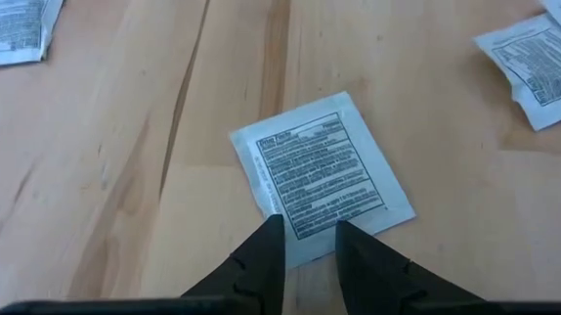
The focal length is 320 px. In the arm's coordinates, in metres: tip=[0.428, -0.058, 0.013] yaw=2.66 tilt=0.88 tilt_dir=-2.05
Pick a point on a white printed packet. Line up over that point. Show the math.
White printed packet: at (539, 58)
Spot straight below the gripper: (312, 235)
Gap right in the image ≈ 0.104 m
Gap up in the image ≈ 0.079 m
Image right, in the arm's axes = (cos(yaw), sin(yaw)) = (cos(2.66), sin(2.66)) = (-0.886, 0.463)
Image up, in the arm's axes = (-sin(yaw), cos(yaw)) = (-0.463, -0.886)
Move = gap right × image right + gap up × image up = 0.104 × (-0.886, 0.463) + 0.079 × (-0.463, -0.886) = (-0.129, -0.022) m
Goal = tip + move = (0.428, -0.058) + (-0.129, -0.022) = (0.299, -0.080) m
Length of the move = √((-0.129)² + (-0.022)²) = 0.131 m
Lined up already (within 0.02 m)? 0.131 ≥ 0.02, so no
